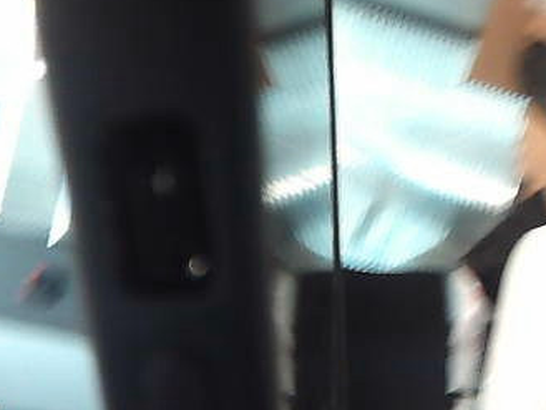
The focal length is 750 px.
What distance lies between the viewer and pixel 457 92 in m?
2.230

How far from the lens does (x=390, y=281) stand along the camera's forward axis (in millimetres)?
1790

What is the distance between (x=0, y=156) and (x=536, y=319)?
6.925 ft

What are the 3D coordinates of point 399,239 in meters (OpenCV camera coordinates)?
(0.401, 0.112, 2.381)

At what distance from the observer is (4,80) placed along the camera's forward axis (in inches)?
91.44

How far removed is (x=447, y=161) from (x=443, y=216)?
0.599 ft

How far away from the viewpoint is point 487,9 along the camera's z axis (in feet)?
7.059

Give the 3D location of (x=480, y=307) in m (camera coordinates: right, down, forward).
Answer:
(0.612, 0.306, 2.181)

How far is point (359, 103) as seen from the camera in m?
2.239

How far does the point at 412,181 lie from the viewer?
91.40 inches

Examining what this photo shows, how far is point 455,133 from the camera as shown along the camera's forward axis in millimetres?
2274

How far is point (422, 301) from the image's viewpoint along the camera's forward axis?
1.771 m

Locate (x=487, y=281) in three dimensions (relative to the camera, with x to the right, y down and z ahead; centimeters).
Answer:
(60.6, 21.8, 208.7)

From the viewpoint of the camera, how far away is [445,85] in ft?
7.298
